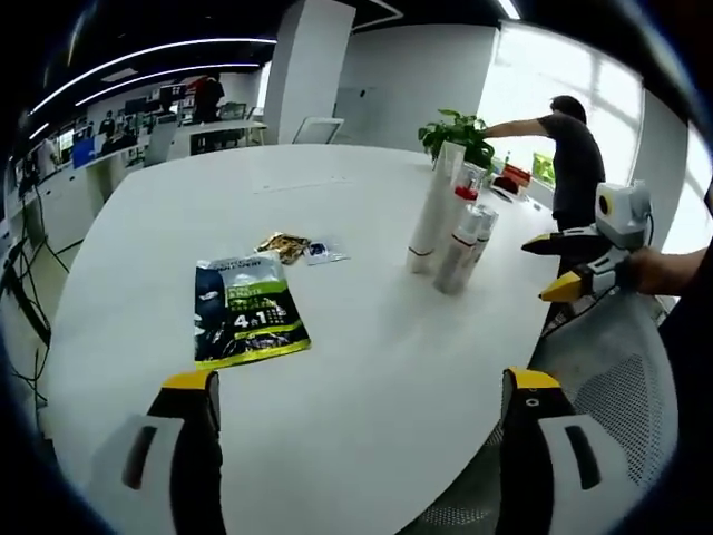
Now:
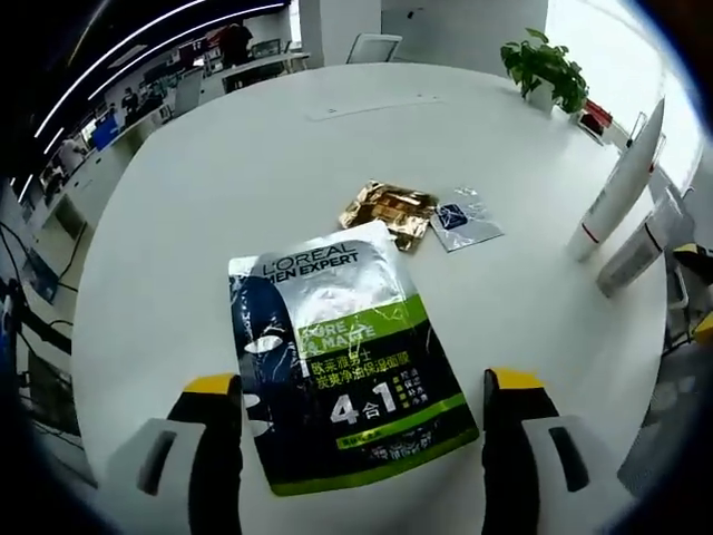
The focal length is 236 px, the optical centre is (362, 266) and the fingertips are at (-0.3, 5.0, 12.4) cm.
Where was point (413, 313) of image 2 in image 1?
[282, 286]
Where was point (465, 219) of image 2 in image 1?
[324, 250]
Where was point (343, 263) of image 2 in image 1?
[253, 265]
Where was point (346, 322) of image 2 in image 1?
[250, 286]
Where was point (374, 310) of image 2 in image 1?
[264, 283]
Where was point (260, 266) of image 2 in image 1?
[212, 264]
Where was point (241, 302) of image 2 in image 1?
[200, 278]
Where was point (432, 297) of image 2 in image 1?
[294, 283]
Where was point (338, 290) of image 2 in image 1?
[249, 276]
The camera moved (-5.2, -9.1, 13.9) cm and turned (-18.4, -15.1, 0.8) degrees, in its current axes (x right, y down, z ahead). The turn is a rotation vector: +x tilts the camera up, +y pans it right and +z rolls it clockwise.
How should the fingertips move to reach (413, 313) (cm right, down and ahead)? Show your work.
Same point in image 1: (282, 286)
Lens distortion: small
Corrected for the turn = (282, 286) rotated by (18.4, 15.1, -0.8) degrees = (346, 210)
Shift in y = 210 − 313 = -103 px
Pixels from centre = 210 − 266 = -56 px
Depth = (focal length × move down − pixels from centre × move ahead) ÷ shift = (236 × (-9.1) − (-56) × 13.9) ÷ (-103) = (-2147.6 − (-778.4)) ÷ (-103) = -1369.2 ÷ (-103) = 13.3 cm
Right of the camera = (x − centre x) × depth ÷ focal length = (413 − 362) × 13.3 ÷ 236 = 2.9 cm
Down from the camera = (y − centre y) × depth ÷ focal length = (313 − 266) × 13.3 ÷ 236 = 2.6 cm
From the fingertips = (right, down, depth) − fingertips = (2.9, 2.6, 13.3) − (-0.3, 5.0, 12.4) = (3.2, -2.4, 0.9) cm
Is that point where the fingertips would close? no
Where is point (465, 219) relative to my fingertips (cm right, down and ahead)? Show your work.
Same point in image 1: (324, 250)
Lens distortion: too large to triangulate
Estimated depth ≈ 18.3 cm
Right of the camera ≈ 8.7 cm
Down from the camera ≈ -4.0 cm
From the fingertips = (right, down, depth) − fingertips = (8.7, -4.0, 18.3) − (-0.3, 5.0, 12.4) = (9.0, -9.0, 5.9) cm
Is that point where the fingertips would close? no
